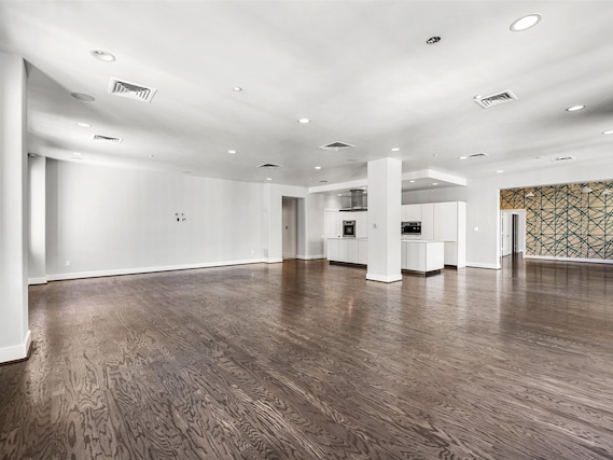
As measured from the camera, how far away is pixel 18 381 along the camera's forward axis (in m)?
2.41

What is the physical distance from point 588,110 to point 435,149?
224cm

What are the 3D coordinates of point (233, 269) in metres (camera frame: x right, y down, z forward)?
(-2.08, 1.13, 8.79)

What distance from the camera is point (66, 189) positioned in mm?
7025

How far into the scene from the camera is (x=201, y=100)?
3.67m

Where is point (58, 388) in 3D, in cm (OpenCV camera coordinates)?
(-185, 118, 231)

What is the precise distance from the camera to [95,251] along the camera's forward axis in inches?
292

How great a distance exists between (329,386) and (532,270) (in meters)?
8.88

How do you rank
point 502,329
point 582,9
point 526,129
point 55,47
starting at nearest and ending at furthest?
point 582,9 → point 55,47 → point 502,329 → point 526,129

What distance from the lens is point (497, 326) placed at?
12.2ft

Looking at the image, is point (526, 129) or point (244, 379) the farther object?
point (526, 129)

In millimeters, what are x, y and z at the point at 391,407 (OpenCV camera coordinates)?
(560, 1171, 2038)

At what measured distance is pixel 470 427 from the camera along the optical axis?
1831 millimetres

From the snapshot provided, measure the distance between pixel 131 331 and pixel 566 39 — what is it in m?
5.02

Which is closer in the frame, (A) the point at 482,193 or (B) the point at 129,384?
(B) the point at 129,384

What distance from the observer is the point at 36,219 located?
6357 mm

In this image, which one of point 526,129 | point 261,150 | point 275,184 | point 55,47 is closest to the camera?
point 55,47

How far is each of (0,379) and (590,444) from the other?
4.04m

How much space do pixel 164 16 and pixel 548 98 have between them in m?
4.05

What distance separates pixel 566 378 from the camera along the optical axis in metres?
2.44

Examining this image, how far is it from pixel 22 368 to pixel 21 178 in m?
1.68

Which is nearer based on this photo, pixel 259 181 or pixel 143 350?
pixel 143 350

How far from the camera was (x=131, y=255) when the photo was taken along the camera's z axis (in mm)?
7960
